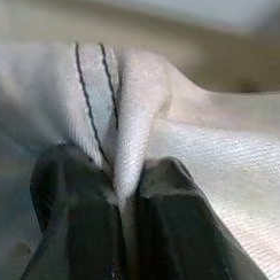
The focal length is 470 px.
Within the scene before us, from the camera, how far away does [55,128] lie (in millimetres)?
100

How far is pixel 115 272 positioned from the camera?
62mm

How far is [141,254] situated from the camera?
0.076m

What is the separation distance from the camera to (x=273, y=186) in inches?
4.05

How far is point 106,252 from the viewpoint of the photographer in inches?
2.53

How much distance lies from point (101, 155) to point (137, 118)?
0.010m

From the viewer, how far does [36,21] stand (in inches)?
13.29

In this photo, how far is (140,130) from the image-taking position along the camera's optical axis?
92 mm

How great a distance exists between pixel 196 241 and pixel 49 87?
0.051 metres

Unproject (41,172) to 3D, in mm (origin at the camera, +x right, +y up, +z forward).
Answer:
(-19, -6, 88)

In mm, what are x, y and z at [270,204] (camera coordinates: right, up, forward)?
(27, -14, 103)

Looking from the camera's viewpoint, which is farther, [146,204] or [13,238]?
[13,238]

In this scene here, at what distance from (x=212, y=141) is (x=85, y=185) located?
35 millimetres

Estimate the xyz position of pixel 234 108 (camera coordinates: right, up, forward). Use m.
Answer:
(0.023, 0.008, 0.117)

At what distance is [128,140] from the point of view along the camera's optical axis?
0.091 meters

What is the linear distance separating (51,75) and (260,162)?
0.161 feet

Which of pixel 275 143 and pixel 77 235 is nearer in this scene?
pixel 77 235

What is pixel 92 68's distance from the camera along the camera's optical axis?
0.101 m
